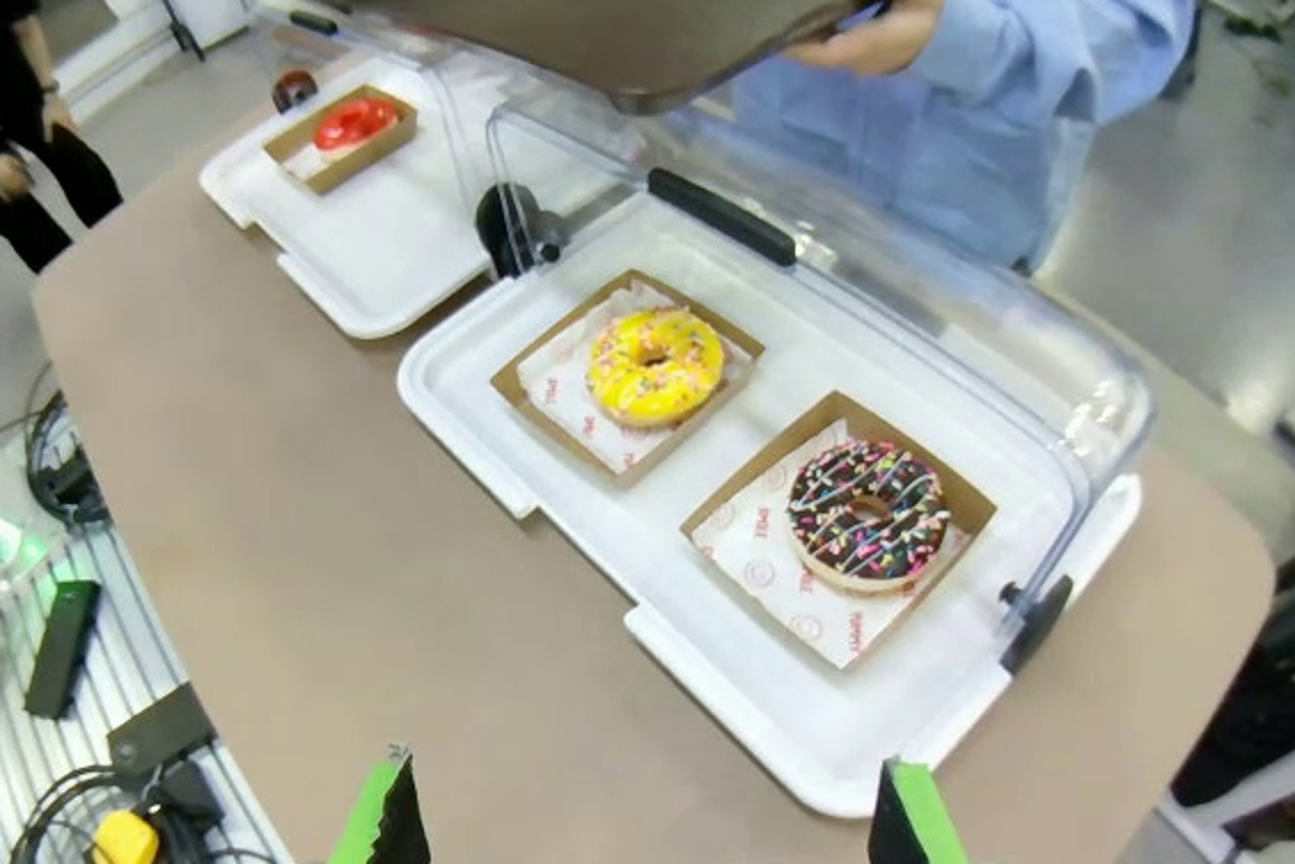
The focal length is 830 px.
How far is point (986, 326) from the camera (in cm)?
32.6
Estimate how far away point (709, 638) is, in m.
0.470
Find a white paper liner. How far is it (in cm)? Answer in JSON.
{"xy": [746, 535], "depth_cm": 50.0}
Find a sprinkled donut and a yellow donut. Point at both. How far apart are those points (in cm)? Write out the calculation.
Sprinkled donut: at (867, 512), depth: about 45.6 cm
Yellow donut: at (658, 360), depth: about 55.2 cm
Difference in the image plane: about 15.4 cm
Depth difference = 55.2 - 45.6 = 9.6 cm
Distance = sqrt(difference in the image plane^2 + depth difference^2) = sqrt(15.4^2 + 9.6^2) = 18.1 cm
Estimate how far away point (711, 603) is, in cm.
48.1
